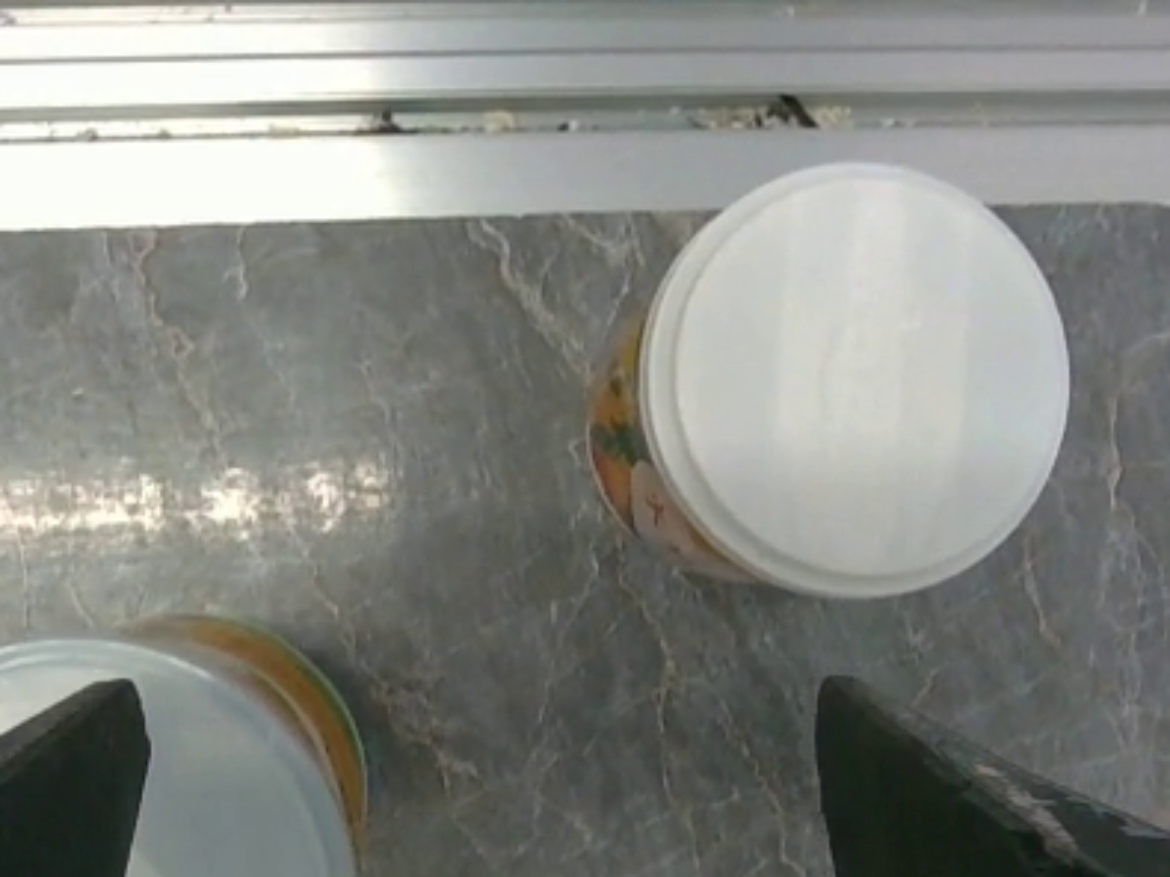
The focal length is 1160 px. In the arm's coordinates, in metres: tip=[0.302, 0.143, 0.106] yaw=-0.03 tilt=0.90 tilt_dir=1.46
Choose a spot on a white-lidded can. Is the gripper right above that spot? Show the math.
White-lidded can: at (824, 416)
Where the gripper would land: (429, 662)
Gap right in the picture ≈ 0.054 m
Gap up in the picture ≈ 0.041 m
Picture right, in the arm's axes = (cos(yaw), sin(yaw)) = (cos(-0.03), sin(-0.03)) = (1.000, -0.030)
Picture up, in the arm's axes = (-sin(yaw), cos(yaw)) = (0.030, 1.000)
Move = gap right · picture right + gap up · picture up = 0.054 · (1.000, -0.030) + 0.041 · (0.030, 1.000) = (0.055, 0.039) m
New position = tip + move = (0.302, 0.143) + (0.055, 0.039) = (0.357, 0.182) m
Length of the move = √(0.055² + 0.039²) = 0.067 m
Lined up (within 0.02 m)? 0.067 ≥ 0.02, so no
